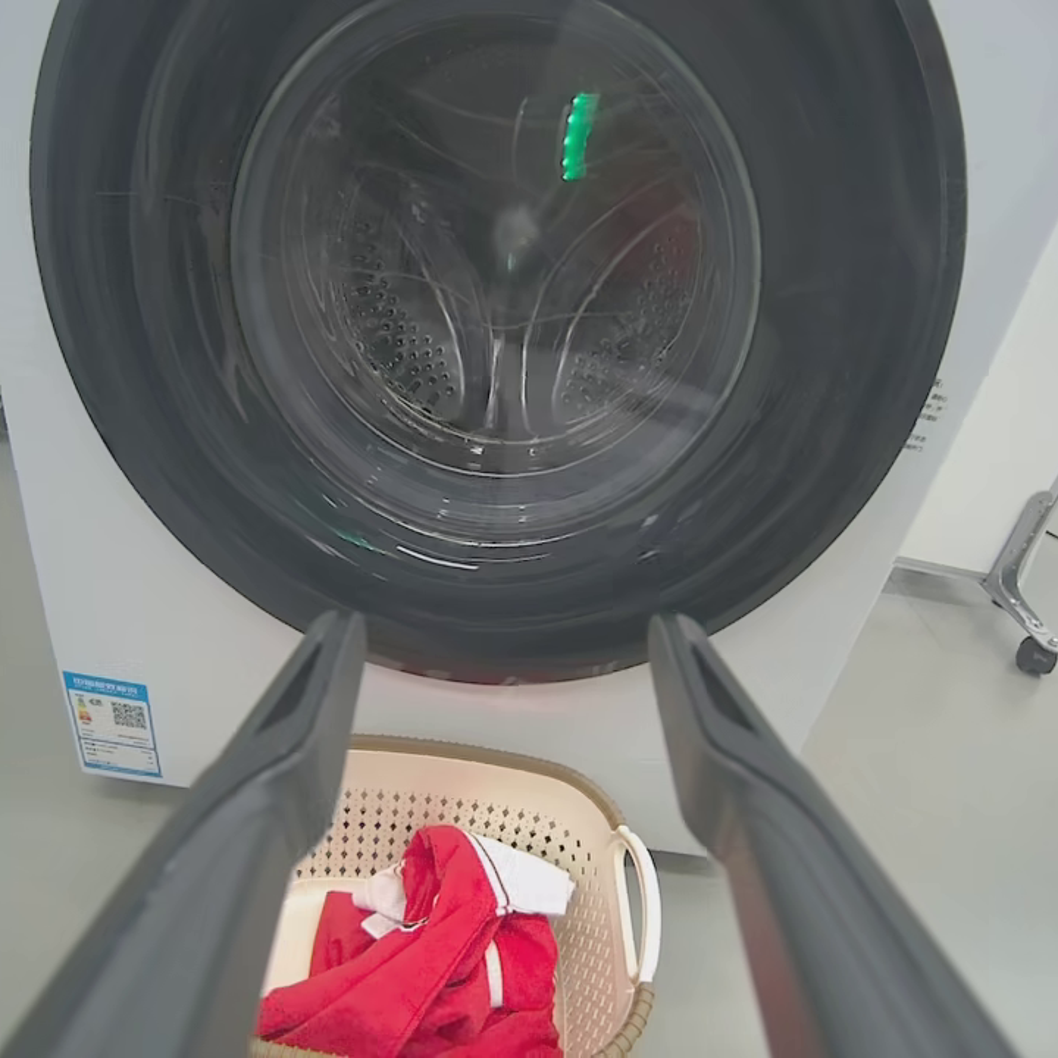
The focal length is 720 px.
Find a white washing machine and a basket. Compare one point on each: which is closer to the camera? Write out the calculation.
White washing machine: pixel (476, 274), depth ~ 43.1 cm
Basket: pixel (418, 783), depth ~ 53.0 cm
Comparison: 43.1 < 53.0
Closer: white washing machine
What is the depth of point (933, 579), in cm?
121.2
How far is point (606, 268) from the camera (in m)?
0.417
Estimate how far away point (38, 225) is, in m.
0.359
